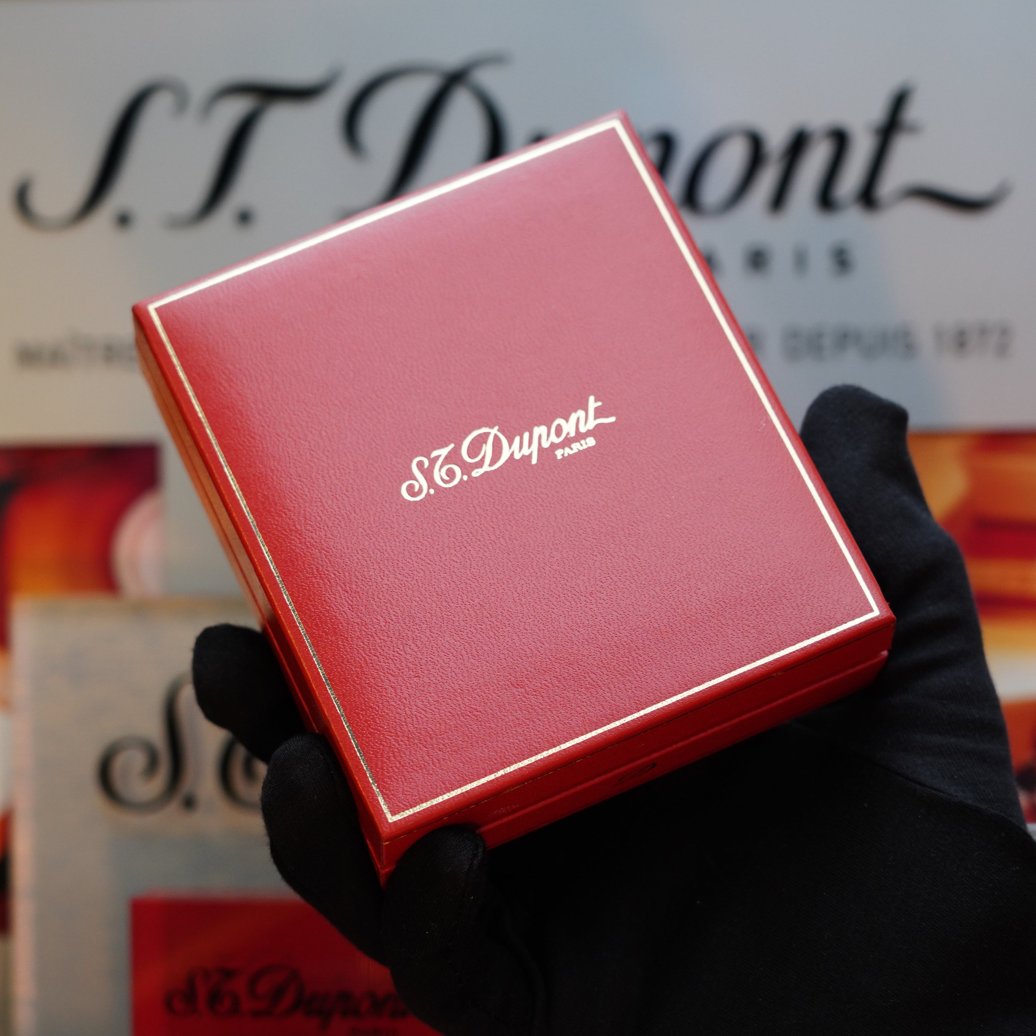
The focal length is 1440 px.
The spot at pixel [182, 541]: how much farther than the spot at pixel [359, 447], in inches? 4.1 inches
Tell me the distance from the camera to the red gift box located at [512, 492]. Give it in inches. 10.3 inches
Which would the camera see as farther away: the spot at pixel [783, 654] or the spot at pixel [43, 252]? the spot at pixel [43, 252]
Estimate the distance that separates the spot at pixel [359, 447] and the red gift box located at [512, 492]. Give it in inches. 1.1 inches
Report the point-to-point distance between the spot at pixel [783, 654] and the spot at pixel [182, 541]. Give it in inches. 6.8 inches
